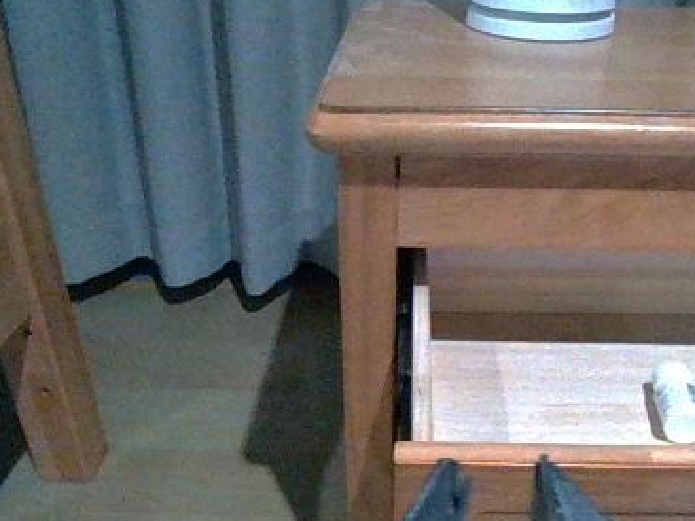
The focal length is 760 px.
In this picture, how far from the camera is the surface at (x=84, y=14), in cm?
98.1 cm
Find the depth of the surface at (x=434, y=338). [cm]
56.9 cm
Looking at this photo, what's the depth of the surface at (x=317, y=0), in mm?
940 mm
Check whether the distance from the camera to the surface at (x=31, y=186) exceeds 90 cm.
no
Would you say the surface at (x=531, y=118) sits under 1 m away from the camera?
yes
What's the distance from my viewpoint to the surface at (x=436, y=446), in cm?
36.9 cm
